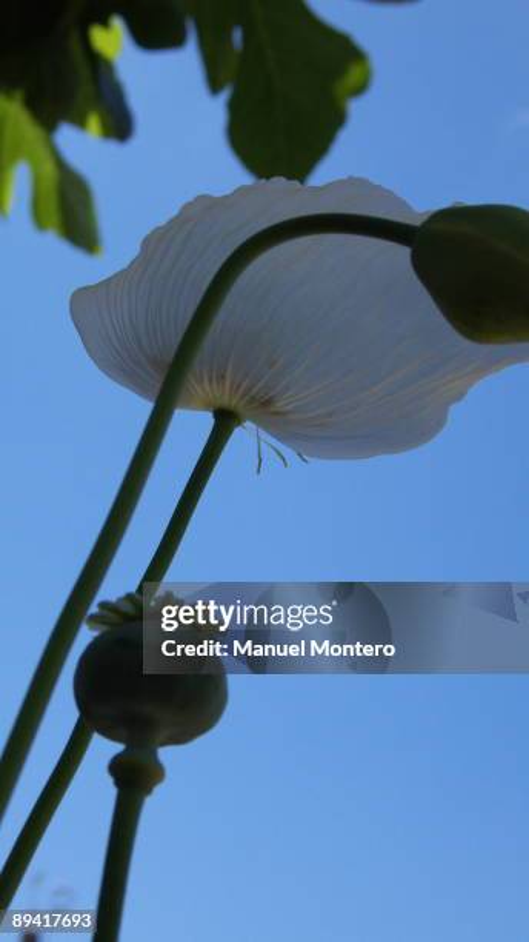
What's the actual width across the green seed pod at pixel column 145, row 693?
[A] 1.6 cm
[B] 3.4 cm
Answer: B
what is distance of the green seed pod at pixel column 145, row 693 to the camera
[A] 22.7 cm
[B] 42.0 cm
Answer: B
